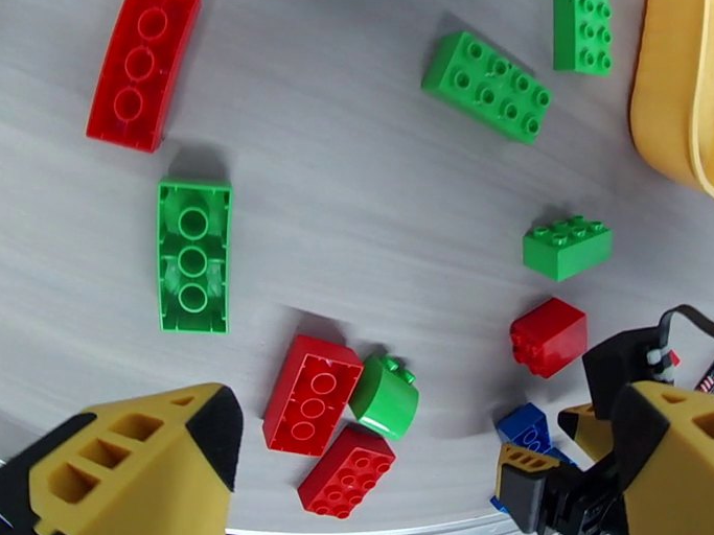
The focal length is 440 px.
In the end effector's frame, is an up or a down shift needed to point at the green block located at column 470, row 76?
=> up
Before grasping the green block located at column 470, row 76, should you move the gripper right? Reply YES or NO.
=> YES
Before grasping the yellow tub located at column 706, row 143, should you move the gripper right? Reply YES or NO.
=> YES
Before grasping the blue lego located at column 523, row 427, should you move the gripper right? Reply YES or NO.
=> YES
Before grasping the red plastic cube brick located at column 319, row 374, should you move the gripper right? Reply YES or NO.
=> NO
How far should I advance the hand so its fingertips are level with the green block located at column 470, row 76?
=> 14.6 centimeters
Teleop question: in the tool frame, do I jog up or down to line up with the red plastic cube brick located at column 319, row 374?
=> down
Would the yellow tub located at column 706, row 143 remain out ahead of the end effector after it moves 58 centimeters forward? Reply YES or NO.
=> NO
